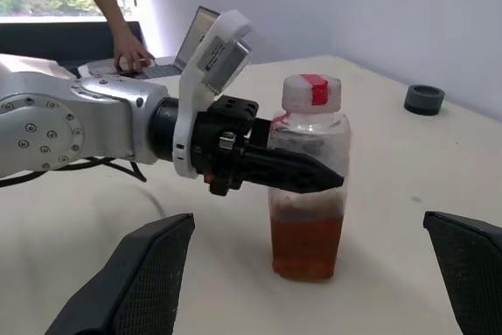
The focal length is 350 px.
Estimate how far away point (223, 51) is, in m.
0.219
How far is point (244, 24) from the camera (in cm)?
21.7
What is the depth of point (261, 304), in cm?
26.3
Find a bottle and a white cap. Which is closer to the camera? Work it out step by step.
Bottle: pixel (306, 221), depth ≈ 25.2 cm
White cap: pixel (310, 94), depth ≈ 22.0 cm
Comparison: 22.0 < 25.2
Closer: white cap
